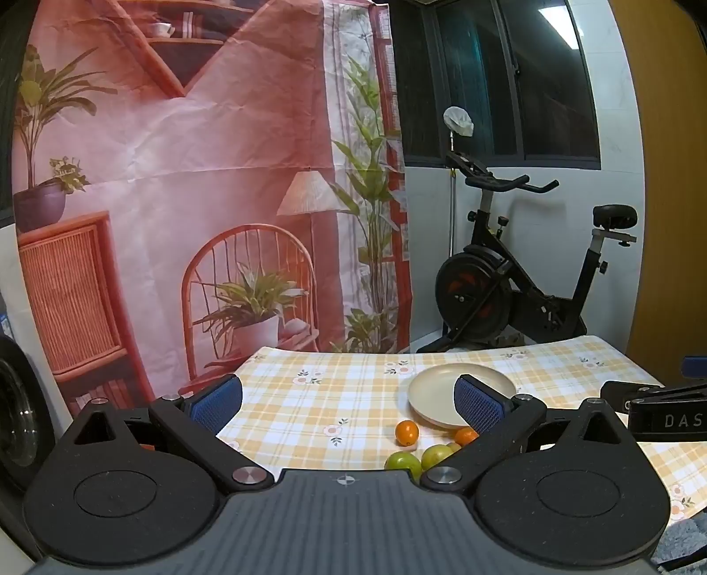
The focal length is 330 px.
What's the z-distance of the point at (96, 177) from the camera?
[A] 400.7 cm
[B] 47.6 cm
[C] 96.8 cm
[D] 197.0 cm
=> B
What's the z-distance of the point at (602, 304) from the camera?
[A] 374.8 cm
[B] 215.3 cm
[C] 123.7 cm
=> C
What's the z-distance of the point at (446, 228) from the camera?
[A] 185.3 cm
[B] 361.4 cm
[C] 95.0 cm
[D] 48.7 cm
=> A
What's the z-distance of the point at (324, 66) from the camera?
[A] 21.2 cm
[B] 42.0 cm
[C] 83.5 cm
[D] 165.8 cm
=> C
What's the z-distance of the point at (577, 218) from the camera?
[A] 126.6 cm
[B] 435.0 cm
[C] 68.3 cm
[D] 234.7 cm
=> A
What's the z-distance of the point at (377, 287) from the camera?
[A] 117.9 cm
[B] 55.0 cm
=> A
